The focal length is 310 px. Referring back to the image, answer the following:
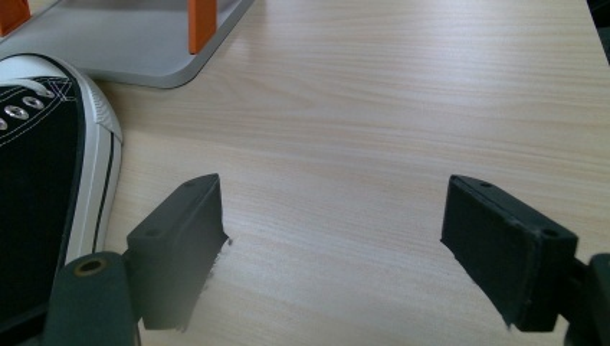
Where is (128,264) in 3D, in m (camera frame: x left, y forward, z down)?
(0.038, 0.067, 0.020)

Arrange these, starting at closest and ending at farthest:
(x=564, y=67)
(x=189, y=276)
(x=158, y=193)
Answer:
(x=189, y=276) < (x=158, y=193) < (x=564, y=67)

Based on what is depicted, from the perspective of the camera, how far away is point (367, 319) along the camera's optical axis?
0.144 m

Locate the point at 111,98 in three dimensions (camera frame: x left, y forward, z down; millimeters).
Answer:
(156, 252, -61)

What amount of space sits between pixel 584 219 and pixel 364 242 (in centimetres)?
11.3

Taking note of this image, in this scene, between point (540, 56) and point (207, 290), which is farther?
point (540, 56)

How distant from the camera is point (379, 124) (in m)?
0.208

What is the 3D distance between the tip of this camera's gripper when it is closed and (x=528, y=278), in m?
0.062

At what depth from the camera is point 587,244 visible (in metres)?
0.153

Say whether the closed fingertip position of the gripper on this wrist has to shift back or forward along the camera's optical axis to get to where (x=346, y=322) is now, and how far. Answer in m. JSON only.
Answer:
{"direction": "forward", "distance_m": 0.031}

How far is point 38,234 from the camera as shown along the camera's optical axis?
140mm

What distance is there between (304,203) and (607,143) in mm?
182

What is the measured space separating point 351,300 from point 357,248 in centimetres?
2.6

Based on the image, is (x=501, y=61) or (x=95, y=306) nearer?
(x=95, y=306)

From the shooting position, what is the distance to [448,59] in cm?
23.9

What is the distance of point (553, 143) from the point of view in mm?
187

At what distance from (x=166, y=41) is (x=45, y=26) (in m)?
0.159

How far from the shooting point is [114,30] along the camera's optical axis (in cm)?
30.2

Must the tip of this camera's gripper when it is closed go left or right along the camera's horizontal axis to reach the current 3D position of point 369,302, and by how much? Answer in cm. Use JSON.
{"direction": "right", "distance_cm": 2.2}

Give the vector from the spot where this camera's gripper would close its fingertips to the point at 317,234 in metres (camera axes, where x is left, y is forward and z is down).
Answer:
(0.002, 0.057, 0.025)

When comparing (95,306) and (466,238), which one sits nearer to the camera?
(95,306)

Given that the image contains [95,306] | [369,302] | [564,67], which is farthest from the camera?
[564,67]

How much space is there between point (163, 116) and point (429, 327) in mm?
219

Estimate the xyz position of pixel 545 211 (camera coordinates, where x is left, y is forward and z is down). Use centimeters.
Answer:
(-12.8, 16.4, 2.0)

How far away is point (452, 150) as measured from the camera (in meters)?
0.191

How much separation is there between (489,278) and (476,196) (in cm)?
2.1

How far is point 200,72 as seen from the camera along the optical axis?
26.0cm
